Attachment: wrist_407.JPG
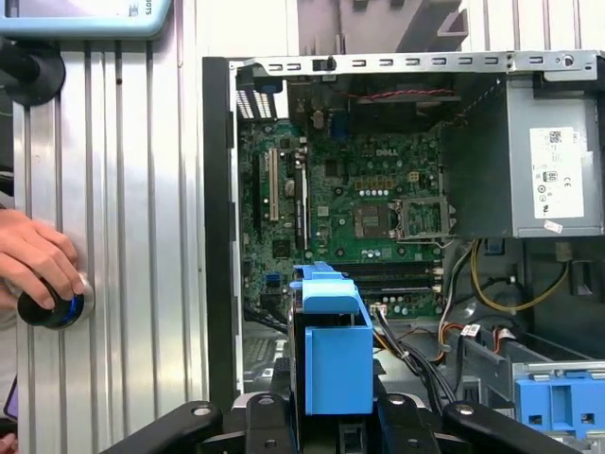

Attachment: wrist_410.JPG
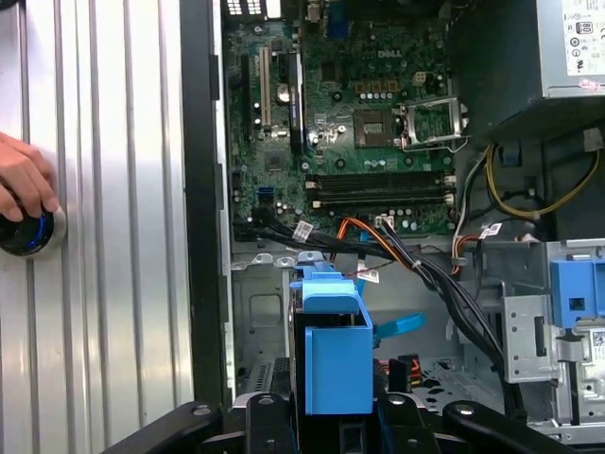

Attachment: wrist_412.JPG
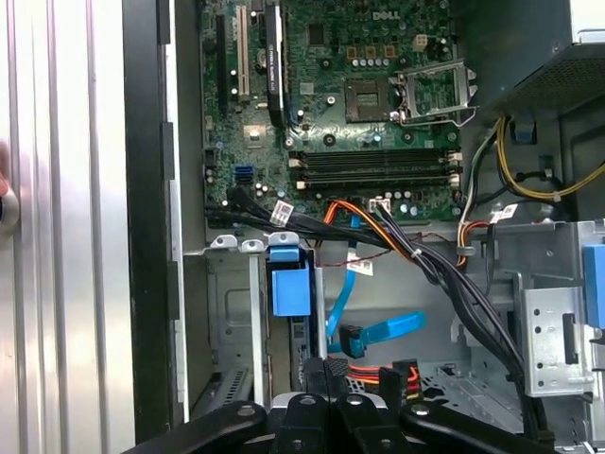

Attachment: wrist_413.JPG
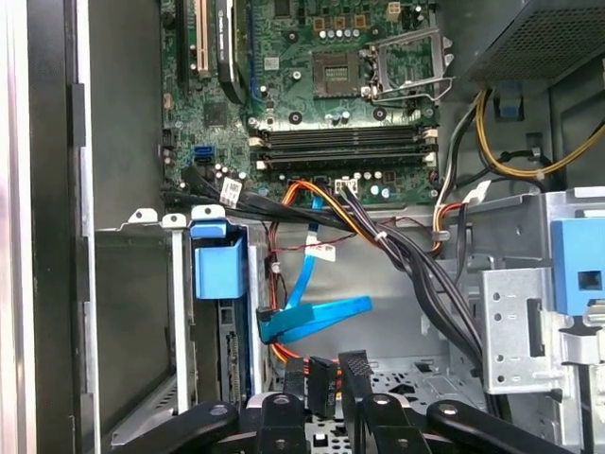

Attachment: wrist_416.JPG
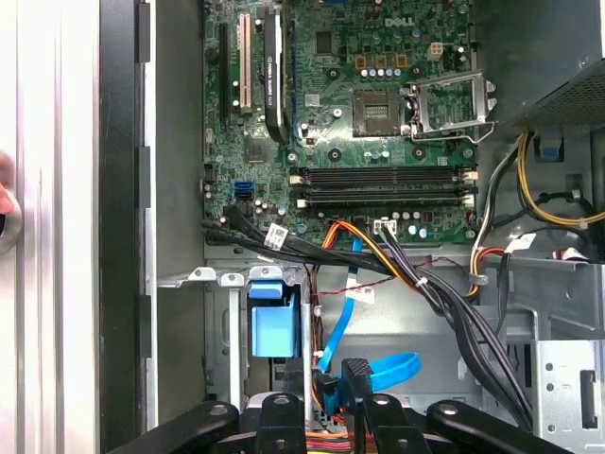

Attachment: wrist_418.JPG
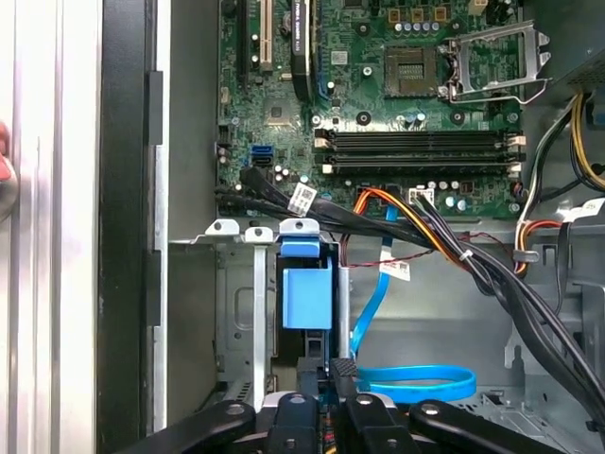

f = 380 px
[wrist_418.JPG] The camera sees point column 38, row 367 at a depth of 33.5cm.
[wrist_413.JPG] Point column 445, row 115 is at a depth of 34.1cm.
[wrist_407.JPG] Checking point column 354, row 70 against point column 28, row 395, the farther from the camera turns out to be point column 28, row 395.
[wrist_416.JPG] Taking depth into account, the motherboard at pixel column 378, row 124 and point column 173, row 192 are 18.8cm apart.
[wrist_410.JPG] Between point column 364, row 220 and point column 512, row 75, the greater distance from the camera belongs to point column 364, row 220.
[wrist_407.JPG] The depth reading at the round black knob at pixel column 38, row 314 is 42.1cm.
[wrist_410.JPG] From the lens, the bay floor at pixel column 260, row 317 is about 41.6cm away.
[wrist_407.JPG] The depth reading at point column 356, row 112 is 34.2cm.
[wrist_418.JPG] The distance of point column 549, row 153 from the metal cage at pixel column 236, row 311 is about 28.8cm.
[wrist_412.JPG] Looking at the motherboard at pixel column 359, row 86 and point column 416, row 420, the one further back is the motherboard at pixel column 359, row 86.
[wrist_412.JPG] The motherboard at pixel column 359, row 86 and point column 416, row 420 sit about 32.0cm from each other.
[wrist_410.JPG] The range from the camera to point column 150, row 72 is 43.1cm.
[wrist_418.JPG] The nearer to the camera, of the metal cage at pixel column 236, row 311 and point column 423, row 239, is point column 423, row 239.
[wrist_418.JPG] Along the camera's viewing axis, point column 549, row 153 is 30.1cm out.
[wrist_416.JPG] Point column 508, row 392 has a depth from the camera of 21.9cm.
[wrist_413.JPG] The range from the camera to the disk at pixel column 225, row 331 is 19.5cm.
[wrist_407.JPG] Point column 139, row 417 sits 46.9cm from the camera.
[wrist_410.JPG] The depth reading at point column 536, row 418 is 28.3cm.
